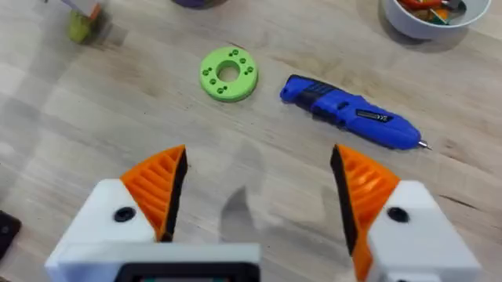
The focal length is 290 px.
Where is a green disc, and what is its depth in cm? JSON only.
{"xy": [227, 91], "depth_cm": 43.6}
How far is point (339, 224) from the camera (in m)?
0.404
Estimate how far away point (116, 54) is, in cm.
47.8
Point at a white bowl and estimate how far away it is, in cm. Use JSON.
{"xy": [417, 28], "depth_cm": 42.4}
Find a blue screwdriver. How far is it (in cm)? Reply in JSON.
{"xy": [337, 106], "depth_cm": 40.7}
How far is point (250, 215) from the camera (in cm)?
40.9
